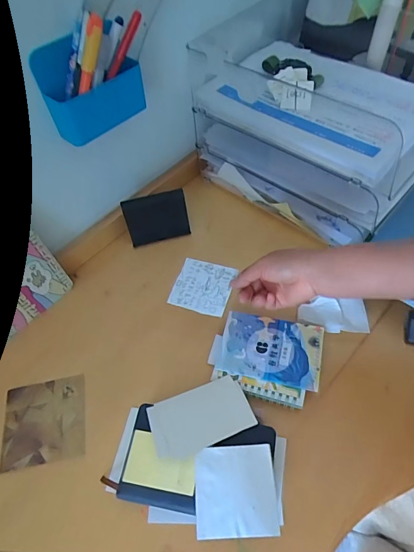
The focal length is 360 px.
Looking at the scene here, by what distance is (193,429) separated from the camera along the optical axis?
39.6 cm

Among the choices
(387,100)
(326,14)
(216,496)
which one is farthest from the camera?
(326,14)

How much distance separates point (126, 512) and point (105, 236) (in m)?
0.39

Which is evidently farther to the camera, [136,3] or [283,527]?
[136,3]

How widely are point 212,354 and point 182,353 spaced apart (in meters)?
0.04

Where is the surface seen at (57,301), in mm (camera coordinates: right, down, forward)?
(-224, 38, 544)

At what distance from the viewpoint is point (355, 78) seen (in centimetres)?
54.9

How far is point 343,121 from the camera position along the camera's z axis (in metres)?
0.49

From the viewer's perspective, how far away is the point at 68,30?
41.0cm

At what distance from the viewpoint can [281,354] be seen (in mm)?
453

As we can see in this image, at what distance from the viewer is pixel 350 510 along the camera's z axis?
37.6cm

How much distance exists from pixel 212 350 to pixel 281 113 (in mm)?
345

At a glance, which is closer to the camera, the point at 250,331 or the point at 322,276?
the point at 322,276

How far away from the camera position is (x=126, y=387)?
0.47 metres

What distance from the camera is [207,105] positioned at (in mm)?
543

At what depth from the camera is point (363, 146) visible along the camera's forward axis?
0.46 metres

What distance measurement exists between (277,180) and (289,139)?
0.234 feet

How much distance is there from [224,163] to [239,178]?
3.5cm

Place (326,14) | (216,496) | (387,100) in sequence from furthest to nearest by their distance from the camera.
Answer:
(326,14) → (387,100) → (216,496)

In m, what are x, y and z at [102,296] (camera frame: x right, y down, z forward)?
(-0.157, 0.031, 0.544)

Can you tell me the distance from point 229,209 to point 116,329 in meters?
0.28

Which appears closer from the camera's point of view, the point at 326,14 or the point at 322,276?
the point at 322,276

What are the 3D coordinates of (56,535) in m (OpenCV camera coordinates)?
(-0.160, 0.275, 0.385)
